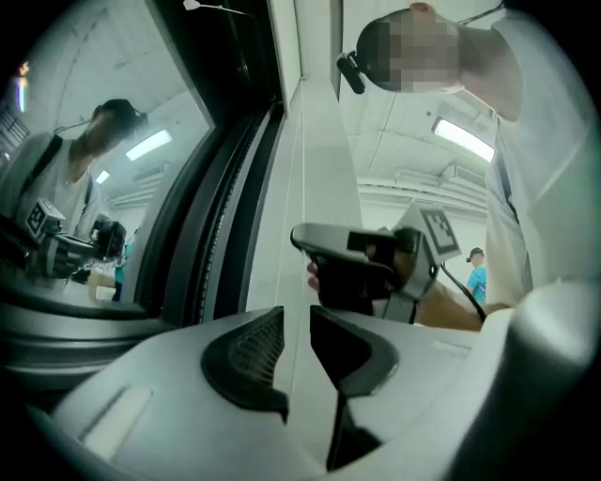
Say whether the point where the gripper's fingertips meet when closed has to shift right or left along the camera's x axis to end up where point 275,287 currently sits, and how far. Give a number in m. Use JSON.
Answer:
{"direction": "left", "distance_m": 0.050}

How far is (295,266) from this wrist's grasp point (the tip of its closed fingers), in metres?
0.16

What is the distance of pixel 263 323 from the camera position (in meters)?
0.08

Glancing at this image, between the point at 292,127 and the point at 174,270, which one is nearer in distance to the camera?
the point at 174,270

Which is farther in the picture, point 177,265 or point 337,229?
point 177,265

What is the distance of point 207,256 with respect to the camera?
20.6cm

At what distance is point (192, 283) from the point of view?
189 mm

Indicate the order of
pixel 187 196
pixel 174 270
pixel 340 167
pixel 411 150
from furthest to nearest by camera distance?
pixel 411 150 > pixel 340 167 > pixel 187 196 > pixel 174 270

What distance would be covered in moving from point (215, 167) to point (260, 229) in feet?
0.56

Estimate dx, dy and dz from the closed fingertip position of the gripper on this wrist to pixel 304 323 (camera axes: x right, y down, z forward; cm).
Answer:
(0.4, 10.0, 12.2)

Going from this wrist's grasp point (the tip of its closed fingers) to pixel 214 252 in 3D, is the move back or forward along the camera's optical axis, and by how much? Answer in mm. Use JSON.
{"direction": "forward", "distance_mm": 101}

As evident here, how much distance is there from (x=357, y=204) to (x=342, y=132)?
29.3 centimetres

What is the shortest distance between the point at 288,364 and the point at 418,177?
7.940 ft

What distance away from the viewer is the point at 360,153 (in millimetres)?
1560

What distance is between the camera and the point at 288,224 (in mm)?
304

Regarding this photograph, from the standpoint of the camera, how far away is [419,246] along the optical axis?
0.11 meters

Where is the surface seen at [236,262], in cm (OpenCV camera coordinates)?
(-11.3, 4.4, 24.7)

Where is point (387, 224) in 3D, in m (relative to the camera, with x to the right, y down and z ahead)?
(1.314, -0.214, 1.876)

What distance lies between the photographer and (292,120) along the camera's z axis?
1.495 ft

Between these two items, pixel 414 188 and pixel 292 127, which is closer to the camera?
pixel 292 127

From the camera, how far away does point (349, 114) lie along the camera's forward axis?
3.645 feet

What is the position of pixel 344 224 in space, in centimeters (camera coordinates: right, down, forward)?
(9.7, -3.0, 28.7)

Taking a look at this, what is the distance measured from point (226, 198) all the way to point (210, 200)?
0.03 metres

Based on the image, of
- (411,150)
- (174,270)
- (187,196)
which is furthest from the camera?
(411,150)

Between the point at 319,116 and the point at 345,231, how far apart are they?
0.57m

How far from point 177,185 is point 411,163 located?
92.91 inches

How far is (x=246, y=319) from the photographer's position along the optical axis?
81 millimetres
